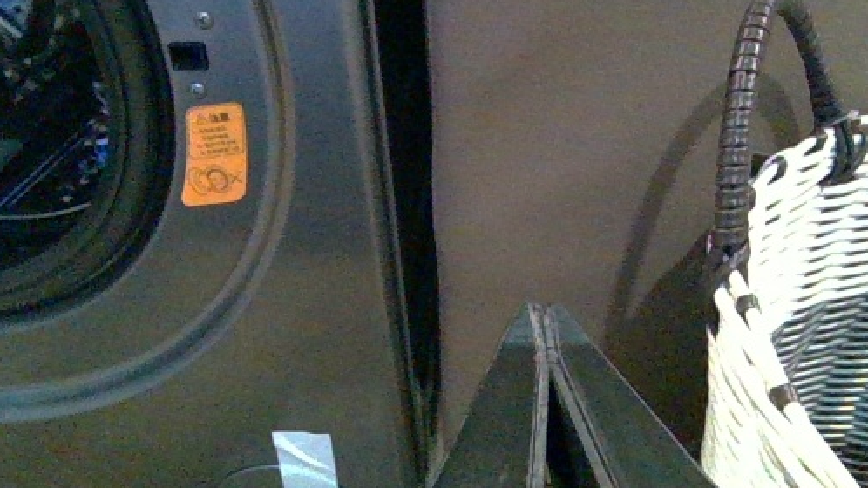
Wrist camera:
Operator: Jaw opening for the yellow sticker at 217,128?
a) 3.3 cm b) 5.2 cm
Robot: a
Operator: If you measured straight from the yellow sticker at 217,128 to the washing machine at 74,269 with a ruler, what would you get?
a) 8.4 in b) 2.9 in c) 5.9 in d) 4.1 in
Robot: c
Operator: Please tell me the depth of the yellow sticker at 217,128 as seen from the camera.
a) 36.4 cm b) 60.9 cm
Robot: a
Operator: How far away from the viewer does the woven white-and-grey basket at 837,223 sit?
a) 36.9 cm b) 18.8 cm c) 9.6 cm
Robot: a
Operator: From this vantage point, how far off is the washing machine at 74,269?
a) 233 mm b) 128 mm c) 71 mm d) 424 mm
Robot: d
